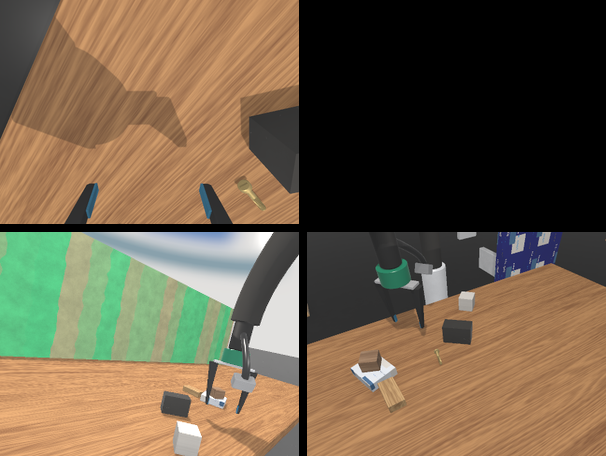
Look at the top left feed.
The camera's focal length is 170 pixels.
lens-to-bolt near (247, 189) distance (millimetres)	150
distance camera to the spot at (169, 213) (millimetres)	178
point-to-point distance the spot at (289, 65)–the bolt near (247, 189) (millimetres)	107
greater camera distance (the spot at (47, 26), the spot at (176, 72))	spot at (47, 26)
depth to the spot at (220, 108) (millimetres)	128
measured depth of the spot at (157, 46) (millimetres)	108
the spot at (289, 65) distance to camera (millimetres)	115
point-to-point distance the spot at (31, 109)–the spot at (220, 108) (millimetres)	142
